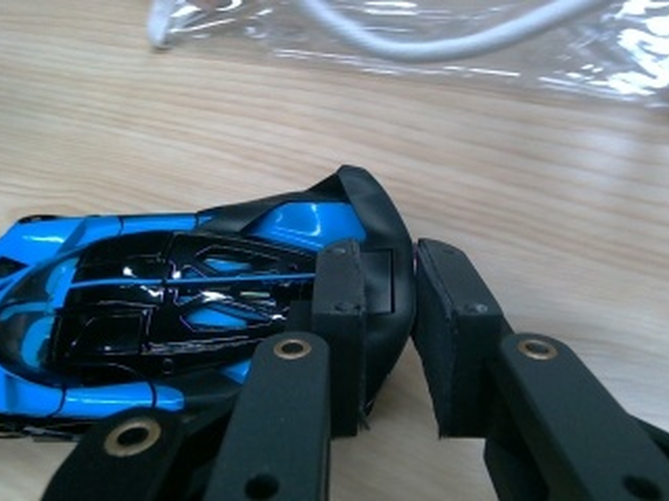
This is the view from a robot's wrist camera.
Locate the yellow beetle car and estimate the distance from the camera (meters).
I can't find the yellow beetle car in this picture.

Who's closer to the camera, the spot at pixel (36, 111) or the spot at pixel (542, 213)? Tell me briefly.
Looks like the spot at pixel (542, 213).

Do you see a blue toy car anywhere?
Yes.

